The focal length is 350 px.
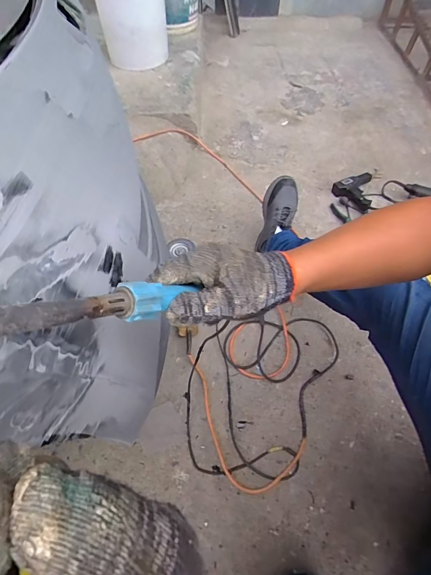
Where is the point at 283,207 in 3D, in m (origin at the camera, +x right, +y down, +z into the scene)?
(0.195, -0.227, 0.991)

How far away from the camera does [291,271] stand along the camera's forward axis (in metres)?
0.320

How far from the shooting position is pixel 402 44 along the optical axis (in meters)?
1.856

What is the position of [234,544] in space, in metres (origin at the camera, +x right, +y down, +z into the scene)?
(0.037, 0.494, 0.670)

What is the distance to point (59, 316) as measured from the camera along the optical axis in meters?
0.199

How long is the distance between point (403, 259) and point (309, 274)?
110 millimetres

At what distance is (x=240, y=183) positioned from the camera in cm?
135.7

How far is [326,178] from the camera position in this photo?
1.333 metres

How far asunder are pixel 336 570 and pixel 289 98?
1.828 m

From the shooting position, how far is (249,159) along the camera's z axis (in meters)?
1.440

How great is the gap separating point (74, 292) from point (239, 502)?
649mm

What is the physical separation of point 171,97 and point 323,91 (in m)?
0.778

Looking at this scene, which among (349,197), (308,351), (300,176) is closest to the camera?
(308,351)

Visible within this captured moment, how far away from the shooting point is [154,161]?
4.218ft

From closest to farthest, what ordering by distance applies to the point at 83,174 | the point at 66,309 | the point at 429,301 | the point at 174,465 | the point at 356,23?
the point at 66,309 → the point at 83,174 → the point at 429,301 → the point at 174,465 → the point at 356,23

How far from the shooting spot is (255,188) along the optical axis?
4.404 feet

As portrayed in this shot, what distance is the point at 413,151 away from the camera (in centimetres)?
134.4

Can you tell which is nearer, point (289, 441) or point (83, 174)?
point (83, 174)

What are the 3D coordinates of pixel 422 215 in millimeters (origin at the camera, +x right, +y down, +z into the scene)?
(208, -73, 350)

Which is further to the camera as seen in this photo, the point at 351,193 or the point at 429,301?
the point at 351,193

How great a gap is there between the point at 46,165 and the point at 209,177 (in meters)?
1.195

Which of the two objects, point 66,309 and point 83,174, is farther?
point 83,174

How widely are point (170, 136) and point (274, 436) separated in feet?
3.776
